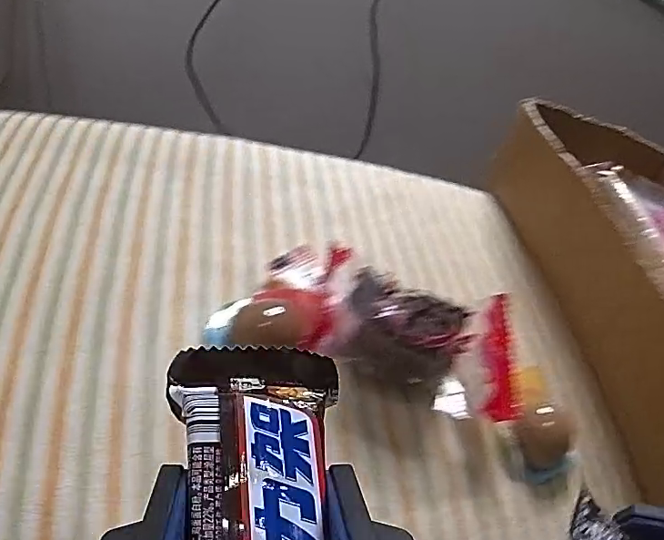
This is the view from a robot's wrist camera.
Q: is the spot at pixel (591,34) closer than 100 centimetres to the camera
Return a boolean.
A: true
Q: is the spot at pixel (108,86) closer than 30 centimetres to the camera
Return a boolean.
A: false
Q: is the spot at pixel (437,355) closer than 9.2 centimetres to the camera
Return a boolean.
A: false
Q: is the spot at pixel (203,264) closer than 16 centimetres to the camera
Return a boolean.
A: false
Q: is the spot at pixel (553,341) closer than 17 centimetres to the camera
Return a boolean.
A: false
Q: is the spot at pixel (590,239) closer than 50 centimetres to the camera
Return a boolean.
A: true
